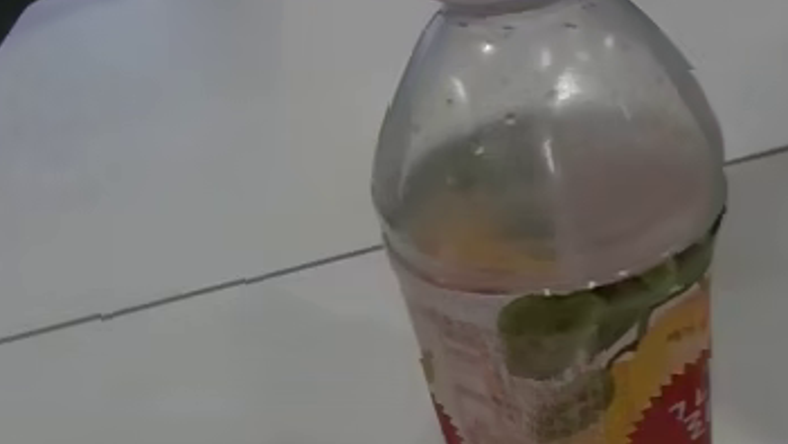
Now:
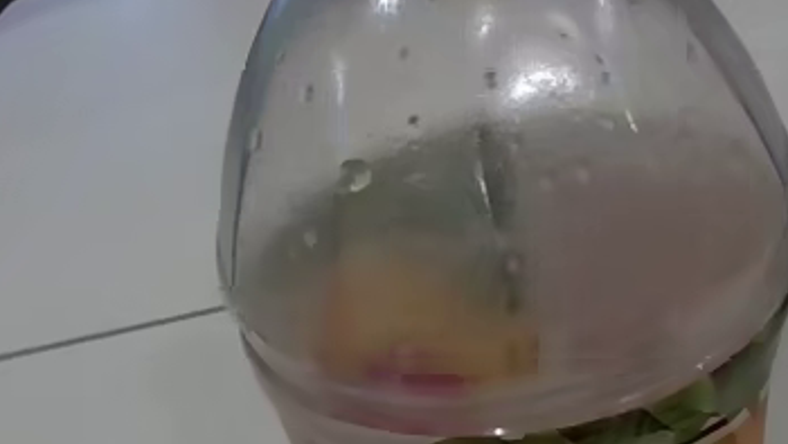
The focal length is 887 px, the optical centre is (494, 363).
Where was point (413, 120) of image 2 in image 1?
[509, 116]
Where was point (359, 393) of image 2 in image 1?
[473, 272]
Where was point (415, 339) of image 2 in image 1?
[508, 238]
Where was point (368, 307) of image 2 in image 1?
[481, 221]
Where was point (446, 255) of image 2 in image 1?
[526, 190]
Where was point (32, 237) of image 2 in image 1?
[92, 220]
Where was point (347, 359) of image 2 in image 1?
[467, 252]
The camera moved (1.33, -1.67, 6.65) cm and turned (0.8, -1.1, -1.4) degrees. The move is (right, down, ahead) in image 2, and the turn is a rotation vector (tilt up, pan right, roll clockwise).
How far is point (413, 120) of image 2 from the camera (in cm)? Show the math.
In image 1: (509, 116)
Lens distortion: small
Without the rotation = (509, 116) rotated by (-0.8, 1.1, 1.4) degrees = (532, 130)
Shift in x = 532 − 413 = 119 px
Pixels from centre = 532 − 494 = 38 px
Depth = (focal length × move right − pixels from centre × move ahead) ÷ shift = (887 × 1.33 − 38 × 6.65) ÷ 119 = (1179.71 − 252.7) ÷ 119 = 927.01 ÷ 119 = 7.8 cm
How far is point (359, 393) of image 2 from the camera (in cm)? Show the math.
In image 1: (473, 272)
Lens distortion: small
Without the rotation = (473, 272) rotated by (-0.8, 1.1, 1.4) degrees = (492, 284)
Shift in x = 492 − 359 = 133 px
Pixels from centre = 492 − 494 = -2 px
Depth = (focal length × move right − pixels from centre × move ahead) ÷ shift = (887 × 1.33 − (-2) × 6.65) ÷ 133 = (1179.71 − (-13.3)) ÷ 133 = 1193.01 ÷ 133 = 9.0 cm
